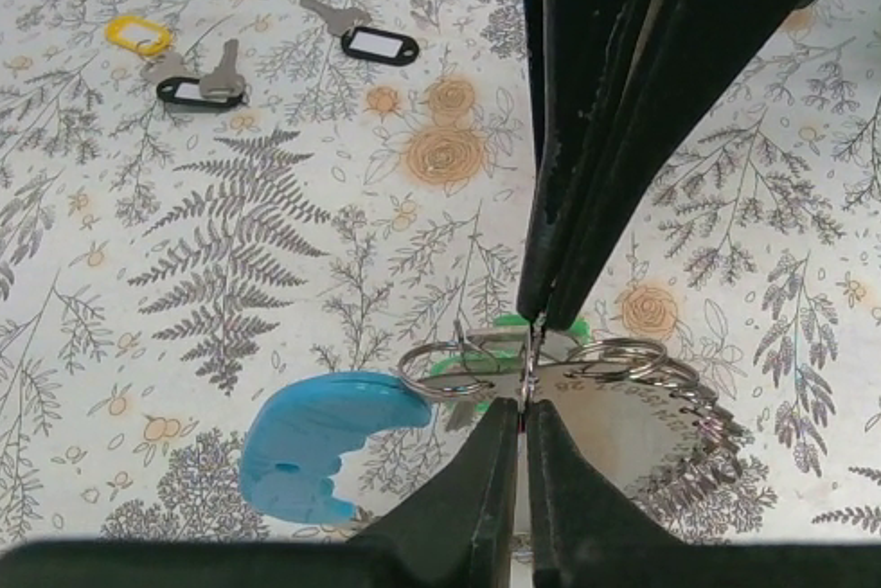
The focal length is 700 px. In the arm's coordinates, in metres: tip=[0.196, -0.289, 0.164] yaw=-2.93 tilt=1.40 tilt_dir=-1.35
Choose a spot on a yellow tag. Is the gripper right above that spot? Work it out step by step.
Yellow tag: pixel (126, 31)
Where the gripper would land: (548, 556)
Offset right in the picture ≈ -0.258 m
Offset up in the picture ≈ 0.315 m
Picture right, in the arm's axes = (cos(yaw), sin(yaw)) = (cos(-2.93), sin(-2.93)) = (-0.978, -0.210)
Picture up, in the arm's axes = (-sin(yaw), cos(yaw)) = (0.210, -0.978)
Move = offset right × picture right + offset up × picture up = -0.258 × (-0.978, -0.210) + 0.315 × (0.210, -0.978) = (0.318, -0.254) m
Target = tip + move = (0.196, -0.289) + (0.318, -0.254) = (0.514, -0.543) m
Length of the move = √(0.318² + (-0.254)²) = 0.407 m
Lined up (within 0.02 m)? 0.407 ≥ 0.02, so no
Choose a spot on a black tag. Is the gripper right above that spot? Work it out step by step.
Black tag: pixel (365, 44)
Where the gripper would land: (548, 556)
Offset right in the picture ≈ -0.104 m
Offset up in the picture ≈ 0.291 m
Picture right, in the arm's axes = (cos(yaw), sin(yaw)) = (cos(-2.93), sin(-2.93)) = (-0.978, -0.210)
Picture up, in the arm's axes = (-sin(yaw), cos(yaw)) = (0.210, -0.978)
Move = offset right × picture right + offset up × picture up = -0.104 × (-0.978, -0.210) + 0.291 × (0.210, -0.978) = (0.163, -0.263) m
Target = tip + move = (0.196, -0.289) + (0.163, -0.263) = (0.359, -0.552) m
Length of the move = √(0.163² + (-0.263)²) = 0.309 m
Lined up (within 0.02 m)? 0.309 ≥ 0.02, so no
